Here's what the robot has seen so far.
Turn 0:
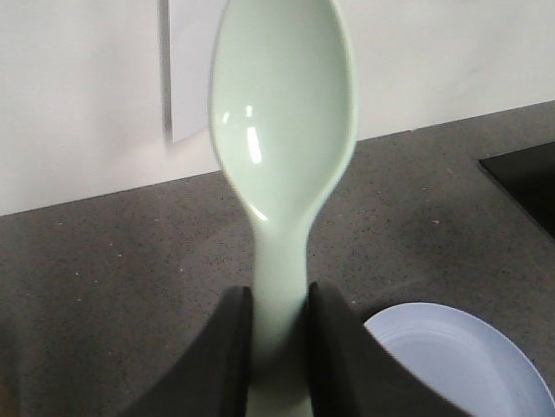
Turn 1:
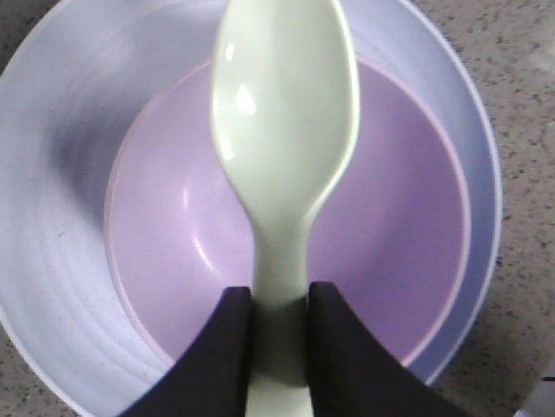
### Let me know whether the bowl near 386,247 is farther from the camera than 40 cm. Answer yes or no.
no

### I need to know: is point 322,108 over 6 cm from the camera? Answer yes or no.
yes

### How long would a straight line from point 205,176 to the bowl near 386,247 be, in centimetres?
8.5 cm

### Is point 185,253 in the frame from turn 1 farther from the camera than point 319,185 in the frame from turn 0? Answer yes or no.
yes

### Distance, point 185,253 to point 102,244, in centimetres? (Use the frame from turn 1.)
3.7 cm

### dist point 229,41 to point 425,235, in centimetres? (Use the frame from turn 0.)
58.9 cm

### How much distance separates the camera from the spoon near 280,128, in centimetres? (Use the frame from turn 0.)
13.1 cm

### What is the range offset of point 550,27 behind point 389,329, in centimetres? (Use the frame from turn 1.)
6.1 cm

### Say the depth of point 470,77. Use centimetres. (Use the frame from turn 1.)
24.2 cm

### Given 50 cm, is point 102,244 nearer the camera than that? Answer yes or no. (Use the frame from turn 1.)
yes

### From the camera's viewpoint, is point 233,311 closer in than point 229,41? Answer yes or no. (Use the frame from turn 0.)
yes

